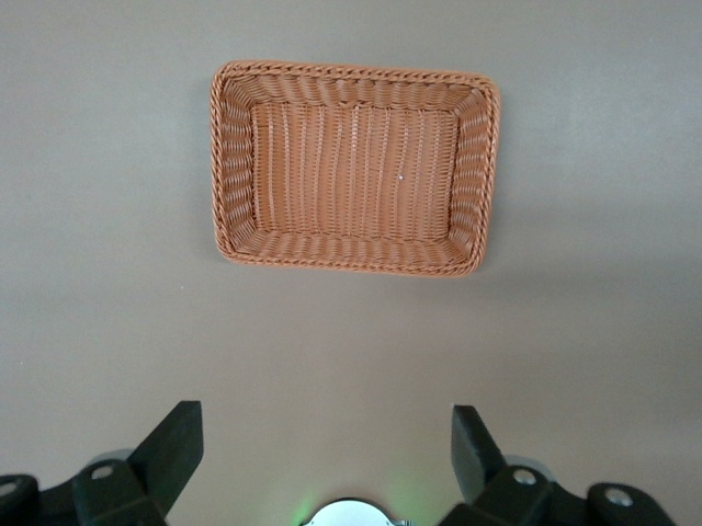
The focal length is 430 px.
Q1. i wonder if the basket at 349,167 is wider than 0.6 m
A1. No.

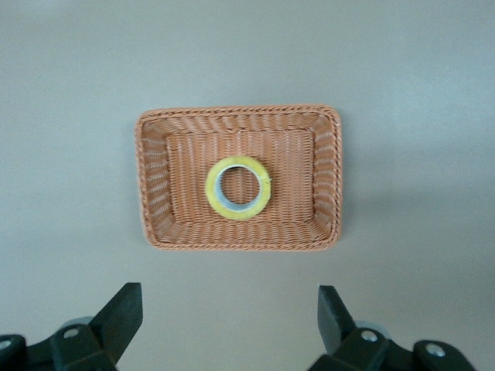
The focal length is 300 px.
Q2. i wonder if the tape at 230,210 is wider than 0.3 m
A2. No.

